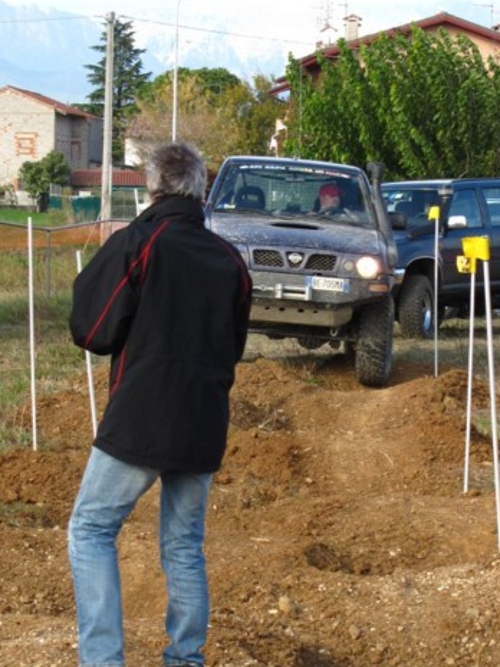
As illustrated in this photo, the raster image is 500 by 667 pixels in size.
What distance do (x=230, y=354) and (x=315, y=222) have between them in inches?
346

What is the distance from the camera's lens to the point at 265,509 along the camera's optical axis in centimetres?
876

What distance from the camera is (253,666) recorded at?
5.70 m

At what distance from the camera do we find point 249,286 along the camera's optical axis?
547 cm

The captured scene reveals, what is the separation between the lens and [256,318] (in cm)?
1341

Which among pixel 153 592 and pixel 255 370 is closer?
pixel 153 592

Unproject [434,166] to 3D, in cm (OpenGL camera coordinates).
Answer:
(370, 335, -2957)

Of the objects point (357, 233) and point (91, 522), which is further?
point (357, 233)

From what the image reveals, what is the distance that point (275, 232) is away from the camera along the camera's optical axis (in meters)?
13.5

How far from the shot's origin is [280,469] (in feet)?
32.3

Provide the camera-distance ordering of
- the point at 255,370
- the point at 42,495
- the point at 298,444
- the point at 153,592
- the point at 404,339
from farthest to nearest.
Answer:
the point at 404,339, the point at 255,370, the point at 298,444, the point at 42,495, the point at 153,592

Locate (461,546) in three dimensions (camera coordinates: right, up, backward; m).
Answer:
(1.10, -1.10, -7.64)

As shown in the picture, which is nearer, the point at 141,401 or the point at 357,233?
the point at 141,401

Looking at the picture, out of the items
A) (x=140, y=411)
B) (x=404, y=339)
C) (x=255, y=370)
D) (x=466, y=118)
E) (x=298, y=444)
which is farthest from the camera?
(x=466, y=118)

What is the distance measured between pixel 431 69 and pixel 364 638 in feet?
79.9

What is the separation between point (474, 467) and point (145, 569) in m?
3.83

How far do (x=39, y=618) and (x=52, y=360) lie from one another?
9.51 meters

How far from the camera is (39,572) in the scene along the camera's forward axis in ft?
23.4

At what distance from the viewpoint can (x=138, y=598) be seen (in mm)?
6772

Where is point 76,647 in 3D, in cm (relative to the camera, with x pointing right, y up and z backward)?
(-65, -117, -555)

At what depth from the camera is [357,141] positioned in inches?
1227

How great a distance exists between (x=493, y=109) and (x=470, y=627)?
24.0 metres

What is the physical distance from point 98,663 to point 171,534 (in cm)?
53
